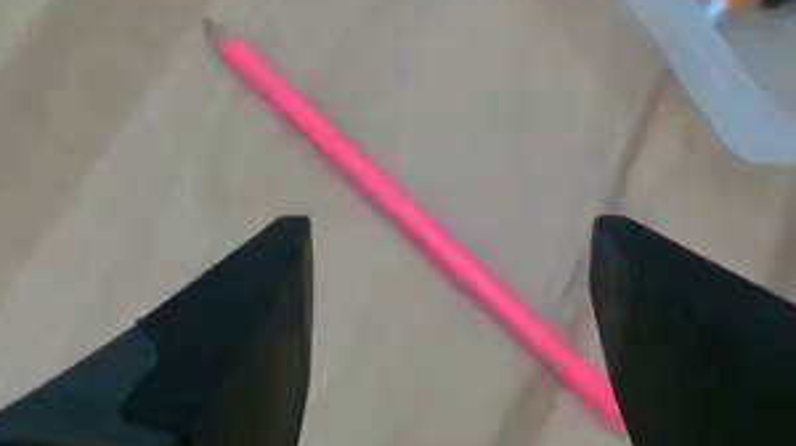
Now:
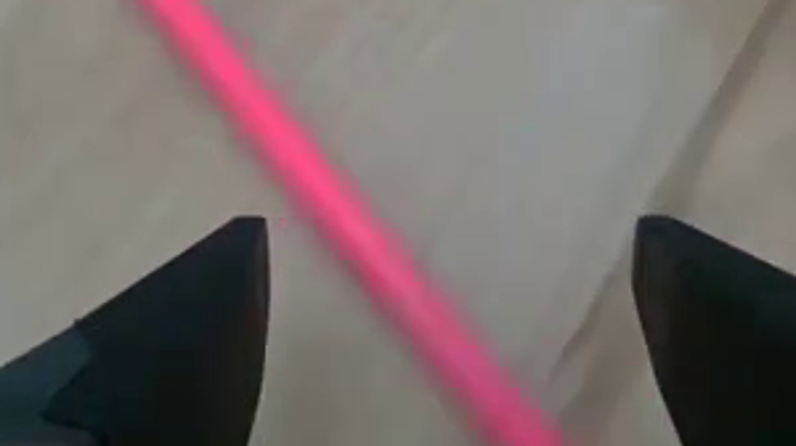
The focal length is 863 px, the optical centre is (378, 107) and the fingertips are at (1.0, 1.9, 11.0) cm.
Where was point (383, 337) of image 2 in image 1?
[460, 297]
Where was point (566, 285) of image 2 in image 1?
[558, 257]
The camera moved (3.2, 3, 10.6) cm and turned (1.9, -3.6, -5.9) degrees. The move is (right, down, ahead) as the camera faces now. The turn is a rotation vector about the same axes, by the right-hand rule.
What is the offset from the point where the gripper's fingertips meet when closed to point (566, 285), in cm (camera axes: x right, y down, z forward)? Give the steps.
Same point in image 1: (558, 257)
Lens distortion: small, but the point shifts too little to triangulate reliably
Estimated depth ≈ 12.8 cm
Right of the camera = (x - centre x) × depth / focal length = (566 - 378) × 12.8 / 863 = 2.8 cm
Down from the camera = (y - centre y) × depth / focal length = (285 - 107) × 12.8 / 863 = 2.6 cm
Offset = (right, down, depth) - fingertips = (2.8, 2.6, 12.8) - (1.0, 1.9, 11.0) = (1.8, 0.7, 1.8) cm
Is that point where the fingertips would close? maybe
